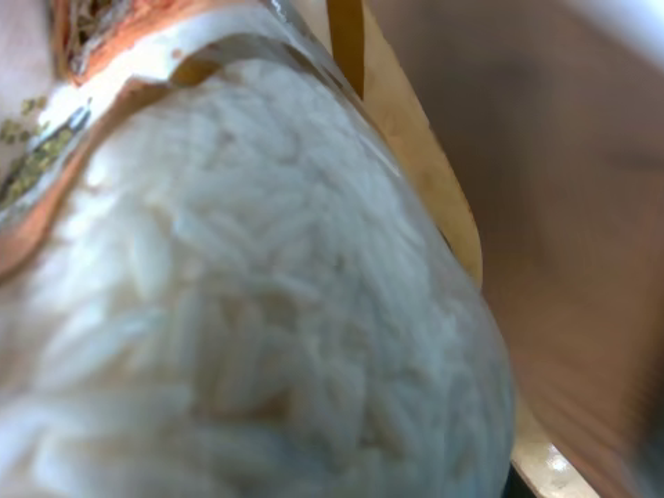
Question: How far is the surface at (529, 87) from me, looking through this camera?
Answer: 32.9 cm

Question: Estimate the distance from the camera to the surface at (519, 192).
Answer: 32.1 cm

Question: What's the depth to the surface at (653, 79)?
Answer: 33.9 cm

